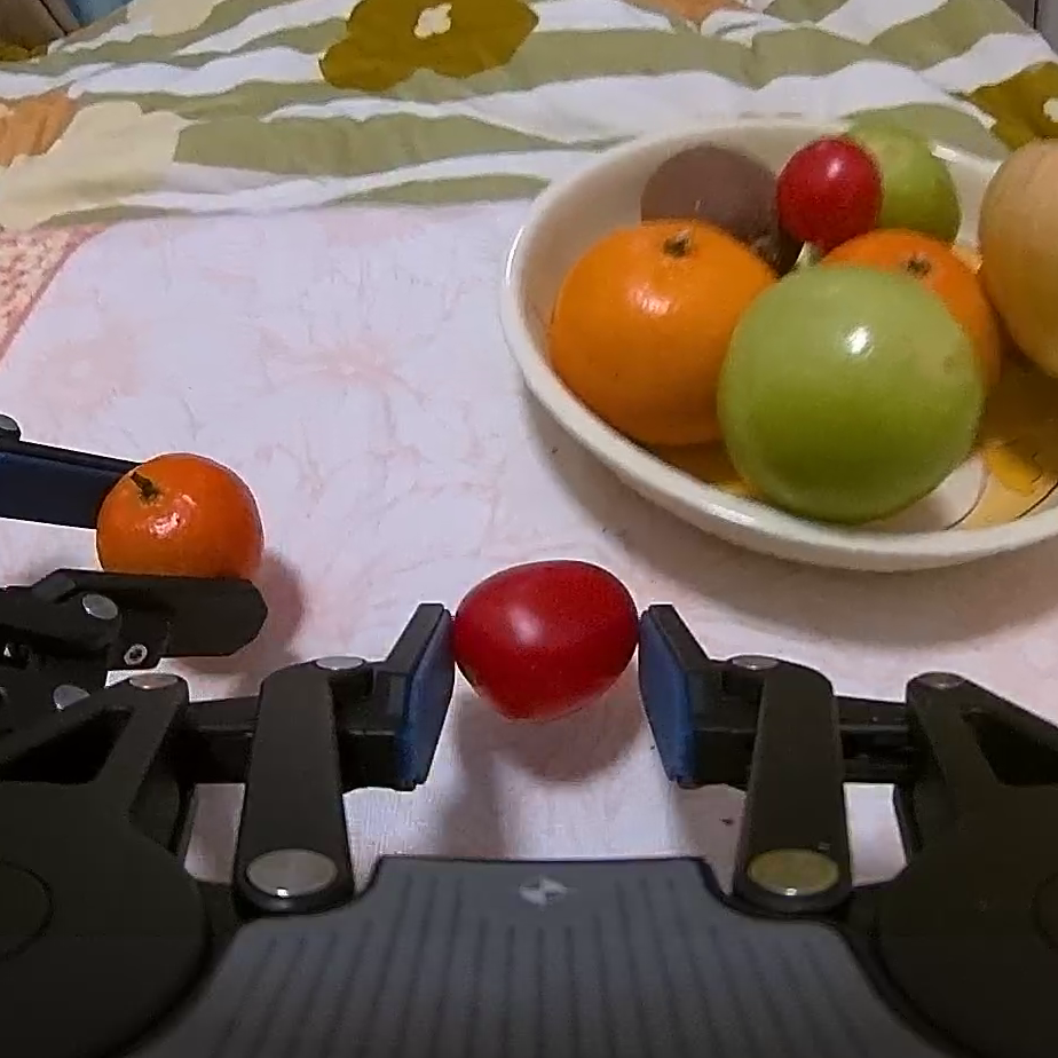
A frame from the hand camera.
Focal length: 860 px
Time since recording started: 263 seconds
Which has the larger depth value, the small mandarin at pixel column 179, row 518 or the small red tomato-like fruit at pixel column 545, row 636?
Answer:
small mandarin
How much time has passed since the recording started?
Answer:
263 seconds have passed since the recording started.
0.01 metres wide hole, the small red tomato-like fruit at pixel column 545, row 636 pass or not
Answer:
nope
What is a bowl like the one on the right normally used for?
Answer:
It is normally used for holding or serving food.
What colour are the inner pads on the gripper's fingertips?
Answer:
The inner pads on the fingertips are blue.
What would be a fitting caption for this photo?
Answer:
Robotic grippers handle small fruits on a pale cloth beside a bowl of fruit.
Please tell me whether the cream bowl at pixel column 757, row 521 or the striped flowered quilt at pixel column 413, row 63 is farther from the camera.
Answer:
striped flowered quilt
